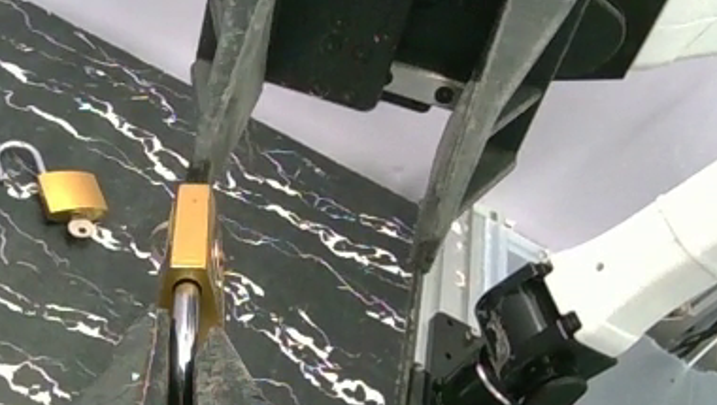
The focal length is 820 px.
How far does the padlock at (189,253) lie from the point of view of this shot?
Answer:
0.149 meters or so.
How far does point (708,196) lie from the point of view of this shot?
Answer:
0.539 meters or so.
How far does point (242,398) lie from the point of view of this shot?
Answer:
0.101 meters or so.
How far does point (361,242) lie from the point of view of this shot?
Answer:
0.772 meters or so.
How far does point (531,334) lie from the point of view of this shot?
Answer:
0.579 meters or so.
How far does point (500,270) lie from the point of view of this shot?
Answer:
0.854 meters or so.
